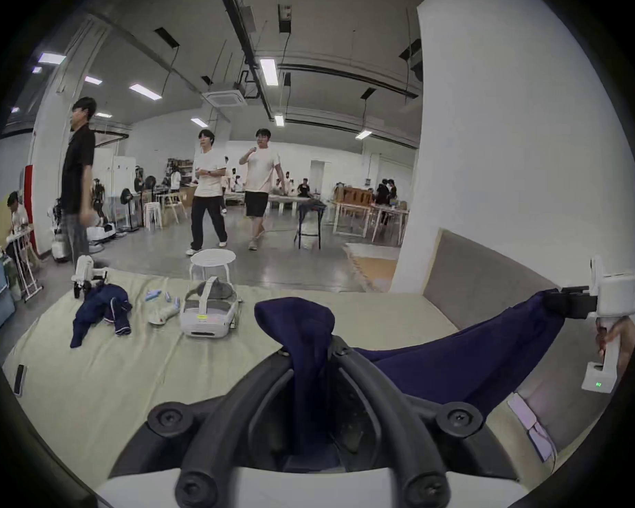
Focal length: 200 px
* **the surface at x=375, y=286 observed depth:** 6.7 feet
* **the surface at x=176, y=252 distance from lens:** 7.4 feet
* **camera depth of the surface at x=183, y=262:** 6.7 feet
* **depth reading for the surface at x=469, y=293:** 2.1 feet
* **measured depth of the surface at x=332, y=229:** 15.1 feet
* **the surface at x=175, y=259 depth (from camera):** 6.8 feet
